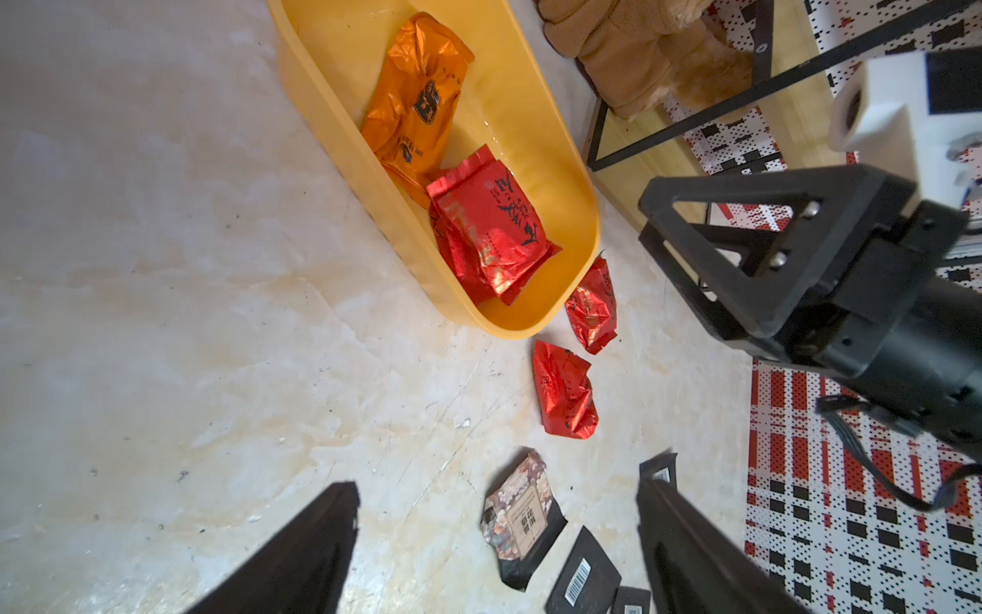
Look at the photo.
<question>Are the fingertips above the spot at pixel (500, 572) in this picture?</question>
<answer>Yes.</answer>
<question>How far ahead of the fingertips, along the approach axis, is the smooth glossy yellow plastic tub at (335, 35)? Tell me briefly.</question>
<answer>About 22.2 cm, forward only.</answer>
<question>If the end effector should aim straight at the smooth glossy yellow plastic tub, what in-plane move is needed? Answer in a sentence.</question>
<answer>Slide 10.8 cm to the left and 13.5 cm up.</answer>
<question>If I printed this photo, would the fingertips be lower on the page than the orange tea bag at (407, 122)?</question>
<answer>Yes.</answer>
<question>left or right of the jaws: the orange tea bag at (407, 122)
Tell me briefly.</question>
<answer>From what I can see, left.</answer>
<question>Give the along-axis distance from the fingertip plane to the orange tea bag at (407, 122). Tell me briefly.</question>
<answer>Around 20.4 cm to go.</answer>
